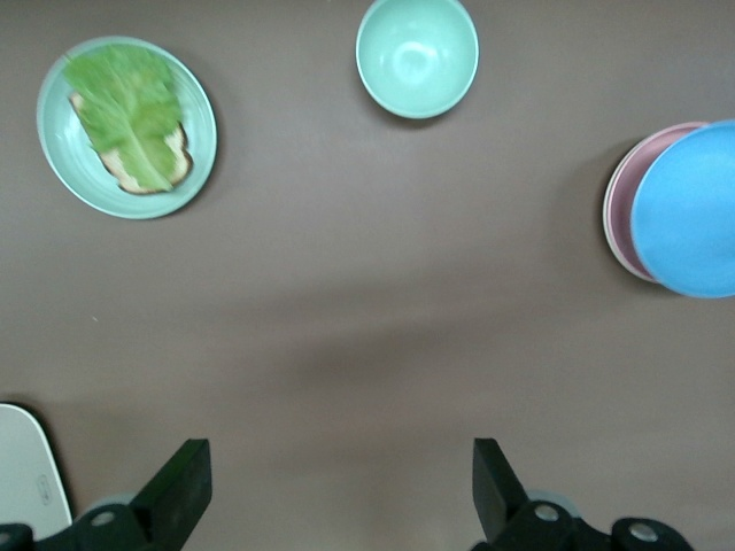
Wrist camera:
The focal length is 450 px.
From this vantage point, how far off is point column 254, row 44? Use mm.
522 mm
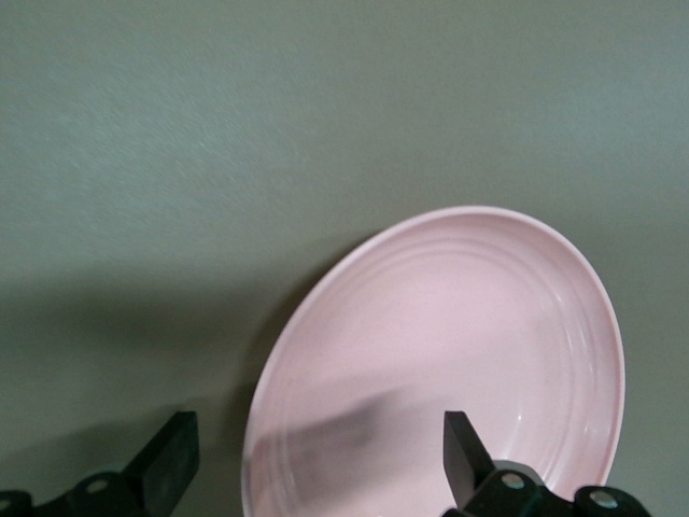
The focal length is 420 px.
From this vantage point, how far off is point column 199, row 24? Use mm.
155 mm
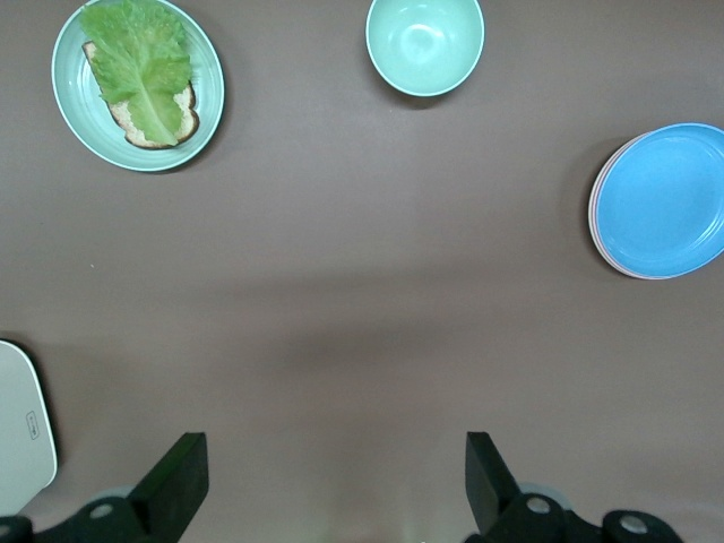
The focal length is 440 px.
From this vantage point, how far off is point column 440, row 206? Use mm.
583 mm
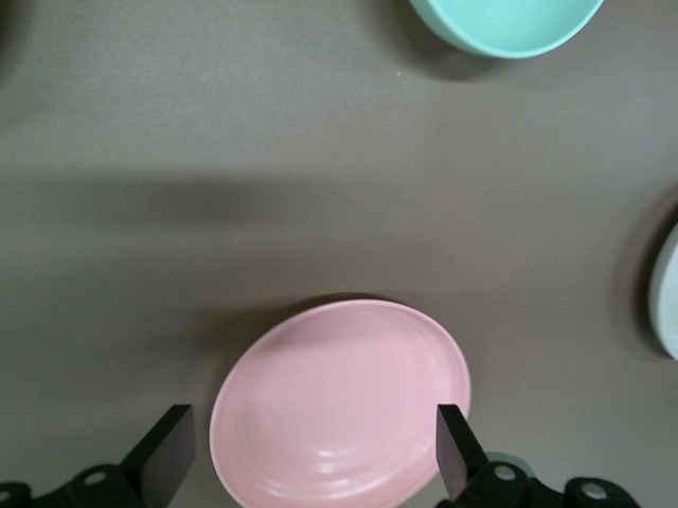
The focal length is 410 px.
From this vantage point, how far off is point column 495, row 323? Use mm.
344 mm
